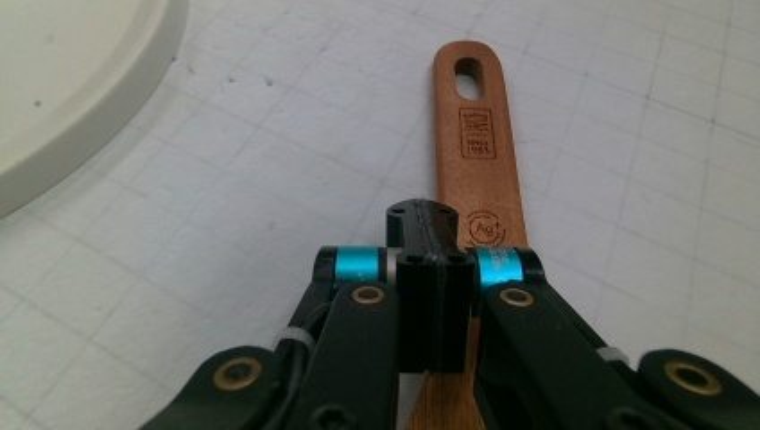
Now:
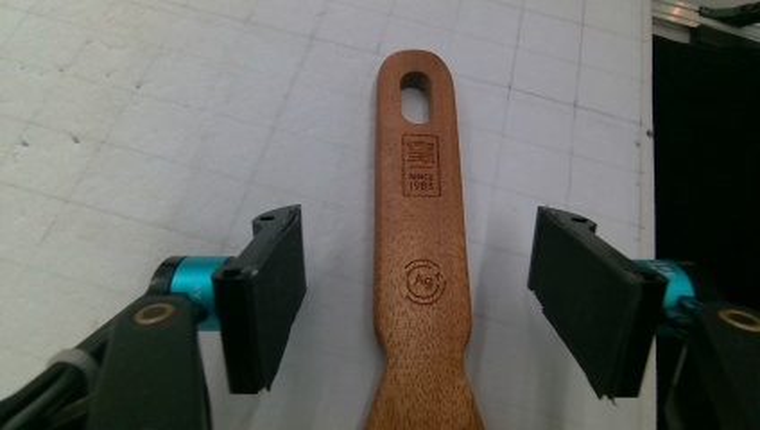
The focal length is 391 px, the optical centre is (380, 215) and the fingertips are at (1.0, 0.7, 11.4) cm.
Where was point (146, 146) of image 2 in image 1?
[324, 95]
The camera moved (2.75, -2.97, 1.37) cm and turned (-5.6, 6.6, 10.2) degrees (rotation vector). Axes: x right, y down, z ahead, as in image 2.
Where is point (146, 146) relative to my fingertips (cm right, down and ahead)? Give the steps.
Match in image 1: (324, 95)
Lens distortion: small
Without the rotation = (324, 95) rotated by (5.6, -6.6, -10.2) degrees = (249, 65)
Parallax in x = 249 - 146 = 103 px
Pixels from centre = 249 - 380 = -131 px
Depth = (focal length × move right - pixels from centre × move ahead) / parallax = (391 × 2.75 - (-131) × 1.37) / 103 = (1075.25 - (-179.47)) / 103 = 1254.72 / 103 = 12.2 cm
Right of the camera = (x - centre x) × depth / focal length = (146 - 380) × 12.2 / 391 = -7.3 cm
Down from the camera = (y - centre y) × depth / focal length = (146 - 215) × 12.2 / 391 = -2.2 cm
From the fingertips = (right, down, depth) - fingertips = (-7.3, -2.2, 12.2) - (1.0, 0.7, 11.4) = (-8.3, -2.9, 0.8) cm
Between the fingers? no
